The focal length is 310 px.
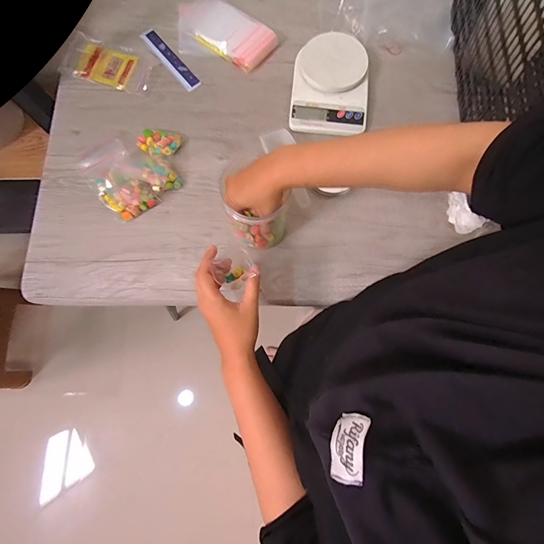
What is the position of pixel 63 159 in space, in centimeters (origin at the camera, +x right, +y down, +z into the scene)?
(-35.8, -19.4, 53.1)

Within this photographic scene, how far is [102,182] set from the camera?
1.605ft

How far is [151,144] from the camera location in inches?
20.17

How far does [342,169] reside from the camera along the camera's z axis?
1.037 ft

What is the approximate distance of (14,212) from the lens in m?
1.37

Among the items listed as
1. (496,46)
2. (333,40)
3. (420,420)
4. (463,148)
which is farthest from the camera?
(333,40)

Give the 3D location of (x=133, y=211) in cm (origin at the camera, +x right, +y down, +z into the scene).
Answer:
(-22.1, -9.6, 49.3)

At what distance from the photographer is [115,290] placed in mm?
470

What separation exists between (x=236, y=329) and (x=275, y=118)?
384 mm

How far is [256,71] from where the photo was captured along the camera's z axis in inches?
22.28

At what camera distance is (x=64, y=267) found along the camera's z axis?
482 millimetres

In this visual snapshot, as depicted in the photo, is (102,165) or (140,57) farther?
(140,57)

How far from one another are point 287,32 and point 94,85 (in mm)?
372

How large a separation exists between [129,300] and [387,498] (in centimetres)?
42.0

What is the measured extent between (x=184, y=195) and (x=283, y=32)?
38.0 centimetres

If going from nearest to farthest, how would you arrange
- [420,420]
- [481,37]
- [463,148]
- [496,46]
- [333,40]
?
[420,420], [463,148], [496,46], [481,37], [333,40]

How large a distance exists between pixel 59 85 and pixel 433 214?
0.69m

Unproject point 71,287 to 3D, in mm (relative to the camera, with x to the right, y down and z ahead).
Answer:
(-308, 24, 475)

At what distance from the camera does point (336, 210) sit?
1.664 ft

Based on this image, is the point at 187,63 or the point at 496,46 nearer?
the point at 496,46

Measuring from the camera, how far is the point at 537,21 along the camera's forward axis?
33.0 centimetres

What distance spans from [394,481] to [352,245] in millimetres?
373

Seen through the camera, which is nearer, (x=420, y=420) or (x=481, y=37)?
(x=420, y=420)
